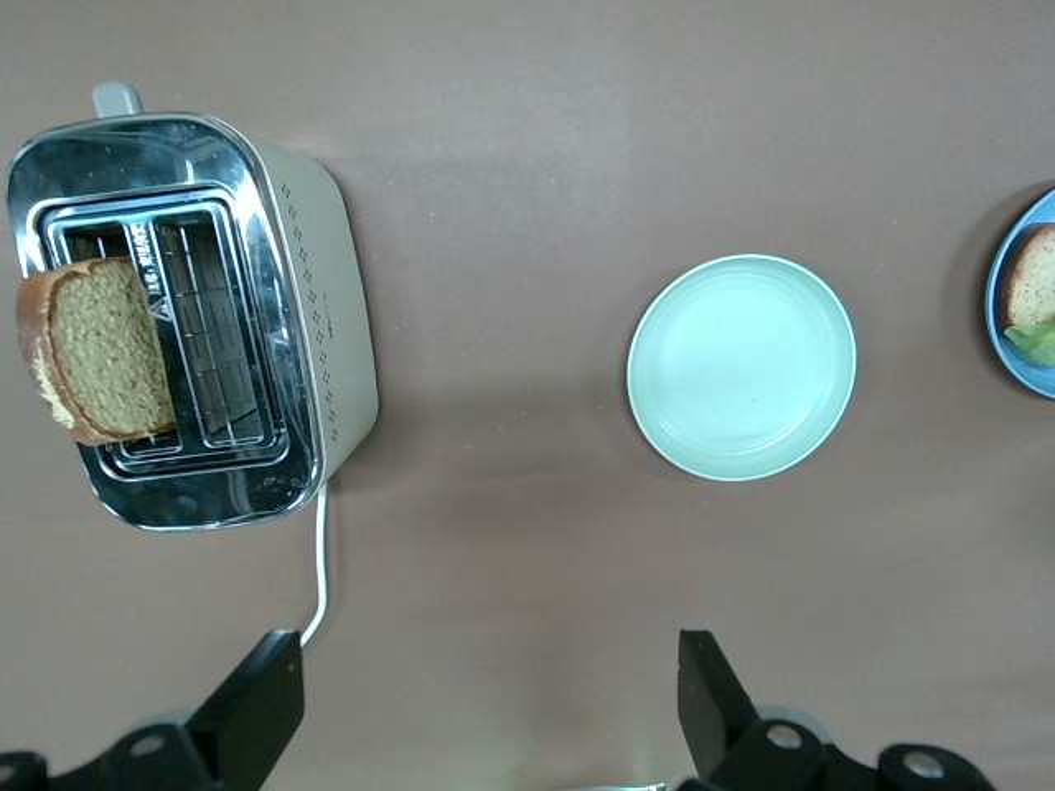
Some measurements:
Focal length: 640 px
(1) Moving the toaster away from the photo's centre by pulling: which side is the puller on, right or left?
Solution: Left.
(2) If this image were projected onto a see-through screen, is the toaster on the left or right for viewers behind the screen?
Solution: Right.
